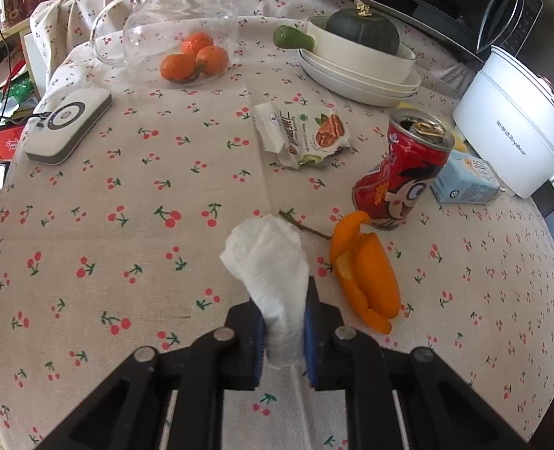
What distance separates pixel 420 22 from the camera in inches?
10.54

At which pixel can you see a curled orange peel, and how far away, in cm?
[364,275], 14.5 cm

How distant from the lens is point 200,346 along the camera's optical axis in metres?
0.073

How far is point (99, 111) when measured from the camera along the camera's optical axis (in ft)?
0.593

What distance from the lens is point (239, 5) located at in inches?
10.74

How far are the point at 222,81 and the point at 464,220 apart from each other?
29.6cm

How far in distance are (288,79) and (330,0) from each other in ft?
0.632

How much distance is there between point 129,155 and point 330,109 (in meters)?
0.207

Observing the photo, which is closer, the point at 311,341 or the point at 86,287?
the point at 311,341

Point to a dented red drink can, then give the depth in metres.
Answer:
(400, 175), 0.143 metres

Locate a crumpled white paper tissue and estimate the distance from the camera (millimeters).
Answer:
(271, 259), 108 millimeters

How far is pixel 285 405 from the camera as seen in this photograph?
0.369 ft

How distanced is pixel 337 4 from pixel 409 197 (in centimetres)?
35.3

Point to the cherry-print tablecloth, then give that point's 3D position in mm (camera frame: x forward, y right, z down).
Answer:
[135,191], at (159, -98, -23)

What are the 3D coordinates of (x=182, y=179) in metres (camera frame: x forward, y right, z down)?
(0.172, -0.067, -0.032)

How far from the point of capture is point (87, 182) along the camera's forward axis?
15.2cm

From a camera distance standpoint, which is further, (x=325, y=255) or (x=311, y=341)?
(x=325, y=255)

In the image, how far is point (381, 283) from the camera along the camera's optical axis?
0.465 ft

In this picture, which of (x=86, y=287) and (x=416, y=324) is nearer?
(x=86, y=287)

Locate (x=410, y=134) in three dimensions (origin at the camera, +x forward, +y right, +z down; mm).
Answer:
(128, 77, -52)

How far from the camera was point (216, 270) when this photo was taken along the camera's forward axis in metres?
0.145
